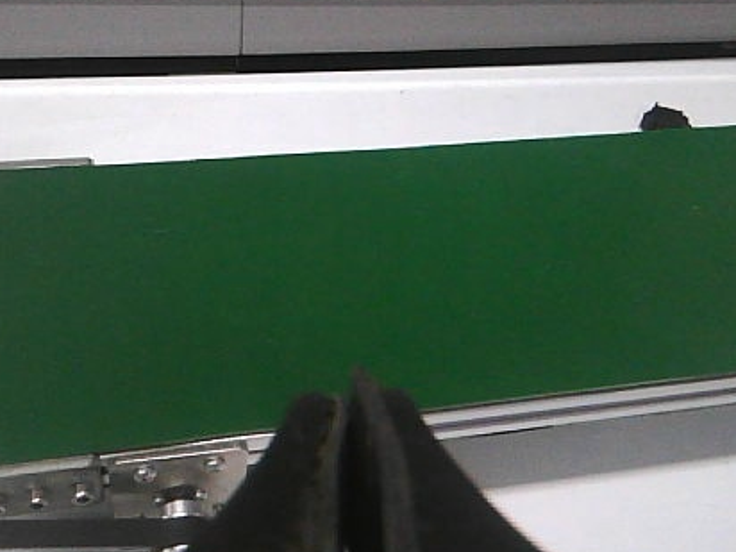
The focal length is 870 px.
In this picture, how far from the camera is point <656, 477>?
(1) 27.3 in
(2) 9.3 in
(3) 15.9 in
(3) 15.9 in
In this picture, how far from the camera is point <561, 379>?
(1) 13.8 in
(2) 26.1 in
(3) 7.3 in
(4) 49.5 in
(1) 13.8 in
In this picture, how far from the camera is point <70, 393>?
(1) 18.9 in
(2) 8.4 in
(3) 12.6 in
(3) 12.6 in
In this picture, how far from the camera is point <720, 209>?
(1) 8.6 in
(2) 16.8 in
(2) 16.8 in
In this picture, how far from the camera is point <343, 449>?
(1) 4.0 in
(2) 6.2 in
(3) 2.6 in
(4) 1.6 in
(1) 4.0 in
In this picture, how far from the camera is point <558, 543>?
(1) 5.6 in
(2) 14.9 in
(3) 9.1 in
(2) 14.9 in
